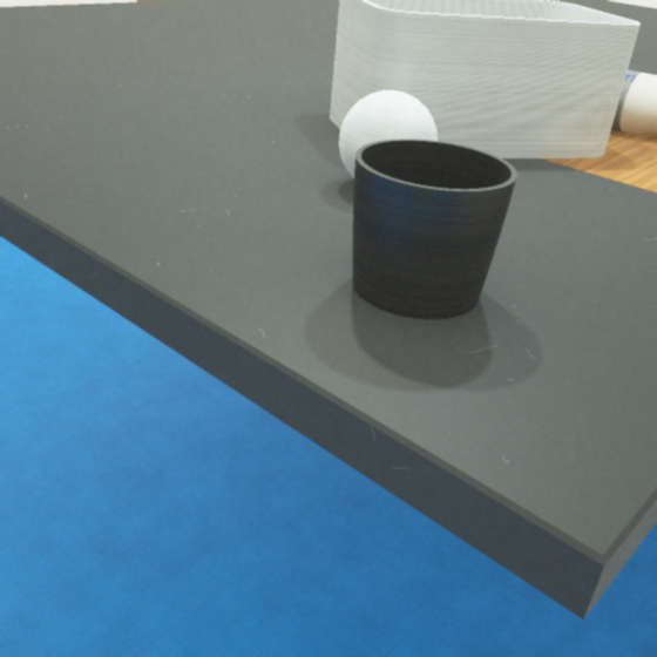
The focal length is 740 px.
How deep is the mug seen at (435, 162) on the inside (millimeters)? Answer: About 60 mm.
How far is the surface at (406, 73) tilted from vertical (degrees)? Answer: About 0°.
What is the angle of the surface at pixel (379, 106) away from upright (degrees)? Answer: About 56°.
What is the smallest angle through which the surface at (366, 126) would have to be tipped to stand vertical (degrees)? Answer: About 28°.
